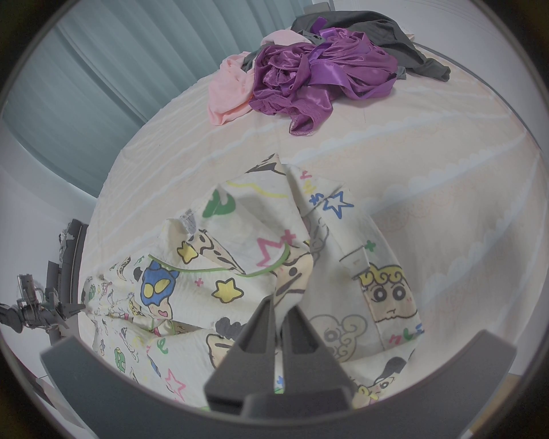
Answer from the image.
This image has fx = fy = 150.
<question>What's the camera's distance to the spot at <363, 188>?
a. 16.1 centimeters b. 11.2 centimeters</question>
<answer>b. 11.2 centimeters</answer>
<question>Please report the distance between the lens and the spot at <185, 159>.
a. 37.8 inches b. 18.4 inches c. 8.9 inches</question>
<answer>c. 8.9 inches</answer>
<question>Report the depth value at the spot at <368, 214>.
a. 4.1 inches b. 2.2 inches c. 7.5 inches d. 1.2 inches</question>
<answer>a. 4.1 inches</answer>
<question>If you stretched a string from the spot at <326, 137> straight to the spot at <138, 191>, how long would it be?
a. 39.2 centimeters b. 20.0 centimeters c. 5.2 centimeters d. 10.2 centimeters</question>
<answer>a. 39.2 centimeters</answer>
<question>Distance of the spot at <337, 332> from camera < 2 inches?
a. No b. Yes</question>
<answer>a. No</answer>
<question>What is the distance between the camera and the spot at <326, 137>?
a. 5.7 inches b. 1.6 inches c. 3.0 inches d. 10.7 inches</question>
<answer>a. 5.7 inches</answer>
